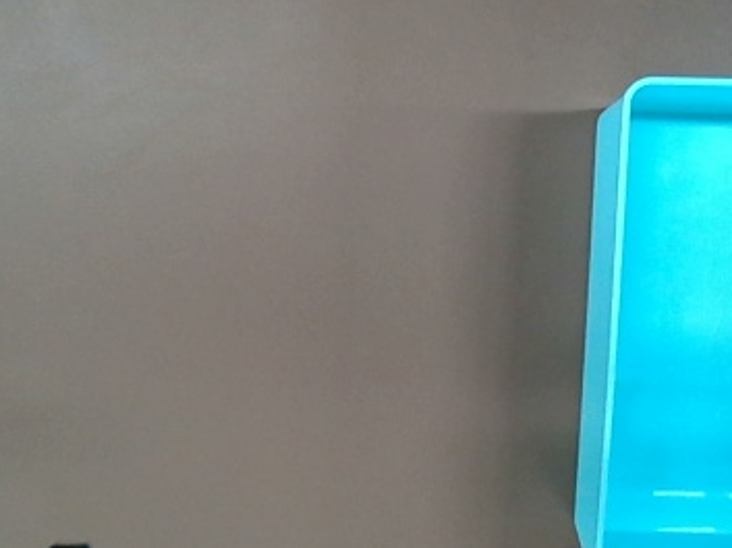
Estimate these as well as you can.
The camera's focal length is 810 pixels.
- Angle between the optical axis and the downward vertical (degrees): 8°
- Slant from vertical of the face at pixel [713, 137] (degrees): 89°
